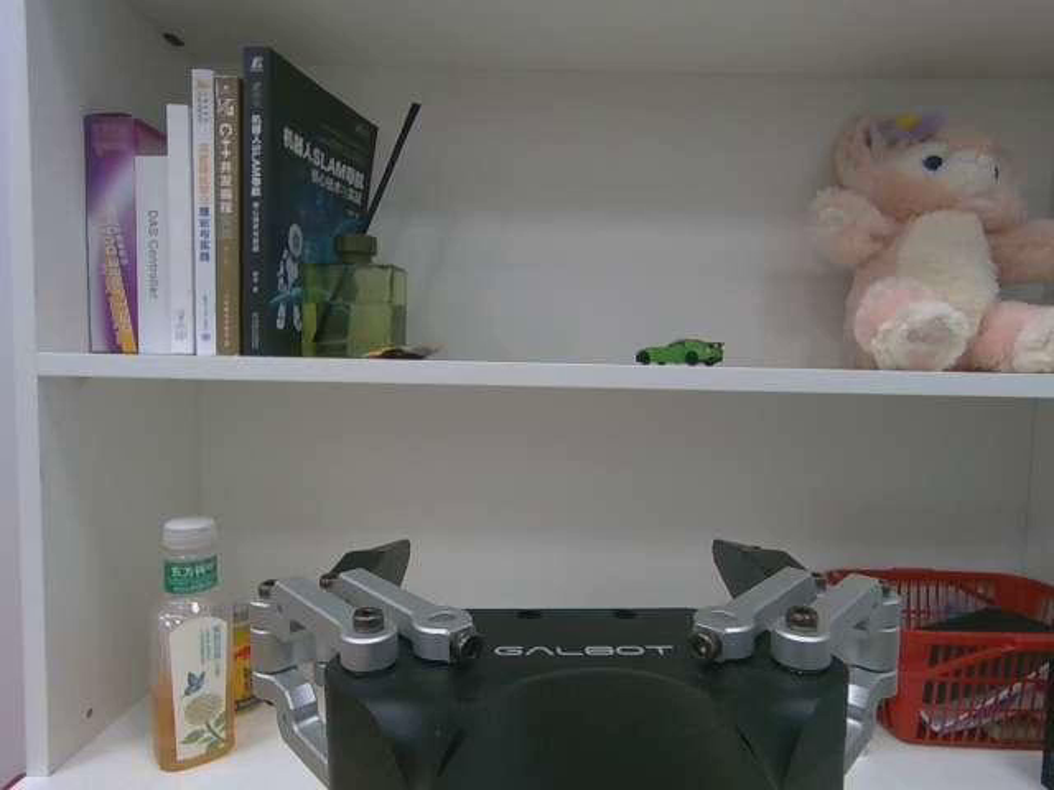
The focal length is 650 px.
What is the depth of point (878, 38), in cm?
63.0
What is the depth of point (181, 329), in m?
0.555
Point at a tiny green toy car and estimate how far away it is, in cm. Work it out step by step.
Location: (682, 353)
Edge pixels: (639, 351), (722, 353)
Size in pixels = √((722 − 639)² + (353 − 351)²) = 83 px
Physical size ≈ 7.6 cm
Distance from the camera = focal length × physical size ÷ size in pixels = 650 × 7.6 ÷ 83 = 59.5 cm
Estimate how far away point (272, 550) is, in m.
0.759
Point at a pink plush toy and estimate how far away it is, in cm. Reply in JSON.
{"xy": [924, 218], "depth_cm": 62.3}
